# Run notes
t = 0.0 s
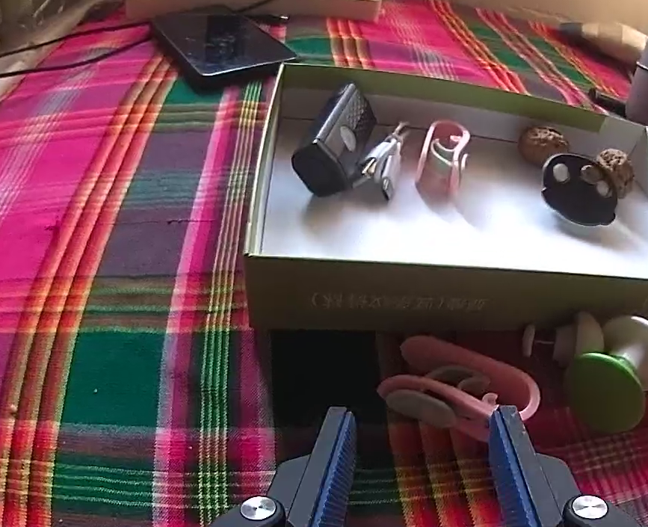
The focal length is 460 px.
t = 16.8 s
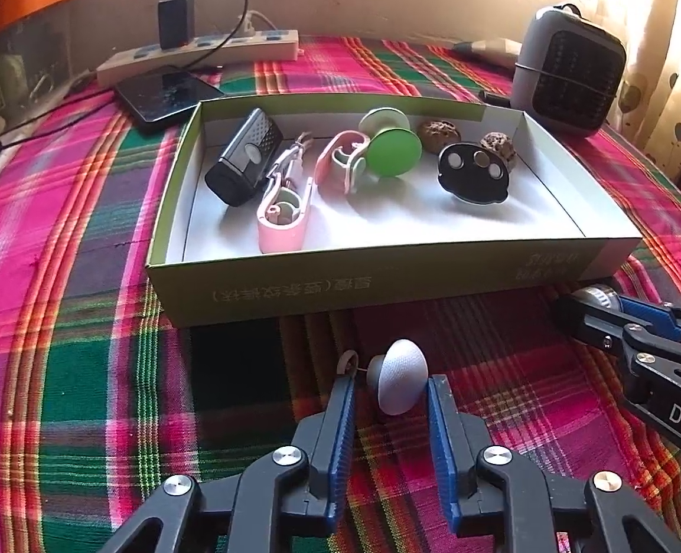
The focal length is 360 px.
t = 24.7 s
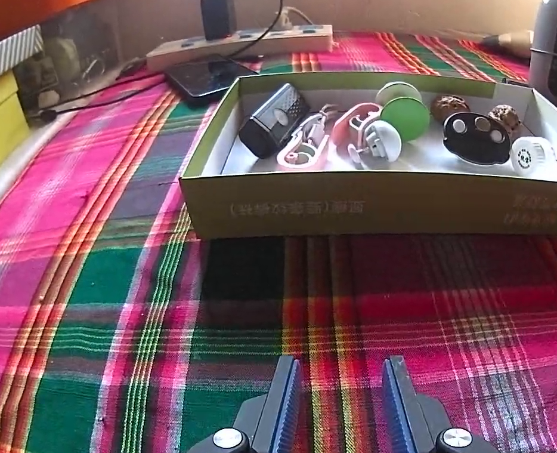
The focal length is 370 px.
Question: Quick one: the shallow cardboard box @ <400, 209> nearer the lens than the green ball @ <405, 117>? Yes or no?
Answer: Yes

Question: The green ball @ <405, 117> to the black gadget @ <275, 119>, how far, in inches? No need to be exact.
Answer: 3 inches

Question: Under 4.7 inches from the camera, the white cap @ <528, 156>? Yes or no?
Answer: No

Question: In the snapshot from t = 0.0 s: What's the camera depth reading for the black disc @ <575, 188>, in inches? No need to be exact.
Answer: 8 inches

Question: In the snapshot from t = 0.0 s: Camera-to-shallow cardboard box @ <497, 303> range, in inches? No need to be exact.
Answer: 6 inches

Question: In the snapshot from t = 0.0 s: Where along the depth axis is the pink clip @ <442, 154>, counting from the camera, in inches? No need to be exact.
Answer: 9 inches

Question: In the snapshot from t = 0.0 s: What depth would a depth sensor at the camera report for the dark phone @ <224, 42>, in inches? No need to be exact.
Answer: 12 inches

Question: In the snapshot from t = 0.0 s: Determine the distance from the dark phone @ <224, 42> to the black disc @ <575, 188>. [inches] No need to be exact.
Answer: 10 inches

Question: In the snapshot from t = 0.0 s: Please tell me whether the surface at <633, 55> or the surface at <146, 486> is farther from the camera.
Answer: The surface at <633, 55>

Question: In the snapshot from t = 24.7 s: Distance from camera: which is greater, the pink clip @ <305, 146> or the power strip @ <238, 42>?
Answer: The power strip

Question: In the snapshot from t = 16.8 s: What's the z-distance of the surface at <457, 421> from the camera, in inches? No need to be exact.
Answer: 3 inches

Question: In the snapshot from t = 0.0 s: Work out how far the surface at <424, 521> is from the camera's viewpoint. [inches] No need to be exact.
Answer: 5 inches

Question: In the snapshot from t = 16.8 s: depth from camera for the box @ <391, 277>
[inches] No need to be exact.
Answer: 5 inches

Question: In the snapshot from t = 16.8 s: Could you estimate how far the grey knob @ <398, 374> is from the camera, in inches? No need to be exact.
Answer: 4 inches

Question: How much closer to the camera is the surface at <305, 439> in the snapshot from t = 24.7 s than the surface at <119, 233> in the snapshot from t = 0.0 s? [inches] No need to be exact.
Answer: 3 inches

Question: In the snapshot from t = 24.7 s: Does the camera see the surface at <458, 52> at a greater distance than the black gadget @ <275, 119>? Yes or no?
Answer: Yes

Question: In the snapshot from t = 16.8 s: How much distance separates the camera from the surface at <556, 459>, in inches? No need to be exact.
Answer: 4 inches

